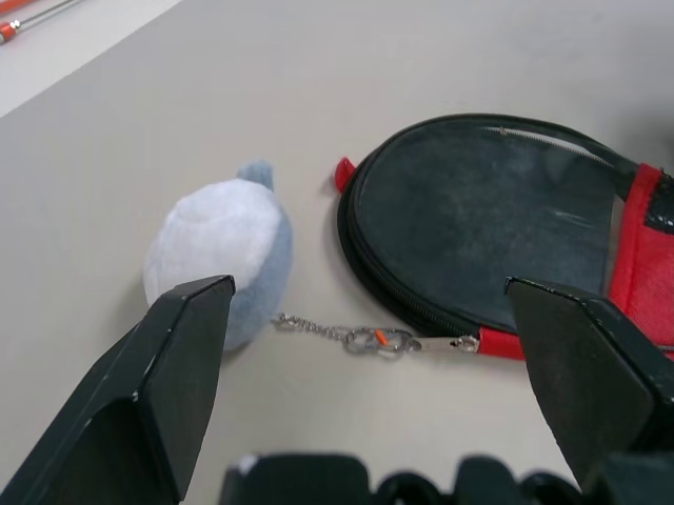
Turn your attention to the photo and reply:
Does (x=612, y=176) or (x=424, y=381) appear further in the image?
(x=612, y=176)

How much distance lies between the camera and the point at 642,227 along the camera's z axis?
230 millimetres

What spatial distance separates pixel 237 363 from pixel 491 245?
0.150 m

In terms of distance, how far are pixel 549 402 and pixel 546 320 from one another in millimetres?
17

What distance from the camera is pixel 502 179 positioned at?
262 mm

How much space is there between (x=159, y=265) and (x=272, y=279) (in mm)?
49

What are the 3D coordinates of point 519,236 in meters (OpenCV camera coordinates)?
(0.104, -0.010, 0.235)

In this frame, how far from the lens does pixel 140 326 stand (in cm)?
7.0

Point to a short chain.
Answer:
(348, 337)

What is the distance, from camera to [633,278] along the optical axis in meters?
0.213

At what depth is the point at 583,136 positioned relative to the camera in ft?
0.945

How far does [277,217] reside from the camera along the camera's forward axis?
0.623ft

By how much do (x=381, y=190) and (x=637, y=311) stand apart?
14.9 cm

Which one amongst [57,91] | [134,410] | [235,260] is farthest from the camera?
[57,91]

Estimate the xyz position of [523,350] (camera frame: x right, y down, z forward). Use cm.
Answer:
(4.3, 2.3, 9.6)

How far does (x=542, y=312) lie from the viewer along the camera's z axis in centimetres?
8.9

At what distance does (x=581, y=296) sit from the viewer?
0.079 meters

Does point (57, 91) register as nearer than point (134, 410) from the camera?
No
